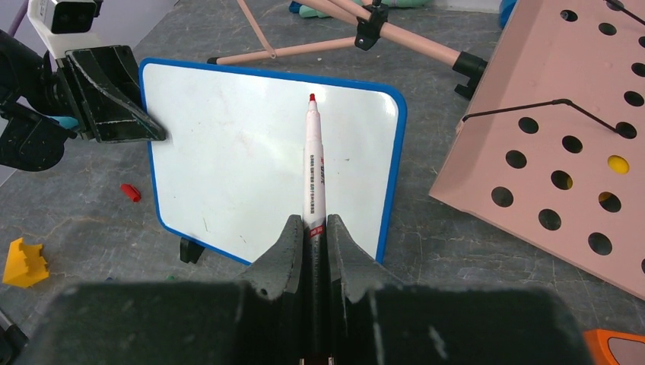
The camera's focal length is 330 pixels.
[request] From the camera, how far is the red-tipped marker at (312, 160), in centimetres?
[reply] about 15.4 centimetres
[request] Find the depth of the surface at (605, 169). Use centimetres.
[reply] about 30.3 centimetres
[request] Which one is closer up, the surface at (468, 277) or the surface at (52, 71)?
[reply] the surface at (468, 277)
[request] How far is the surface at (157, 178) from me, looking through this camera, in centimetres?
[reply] about 40.3 centimetres
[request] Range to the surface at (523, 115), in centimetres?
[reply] about 32.4 centimetres
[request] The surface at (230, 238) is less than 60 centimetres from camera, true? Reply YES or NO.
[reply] YES
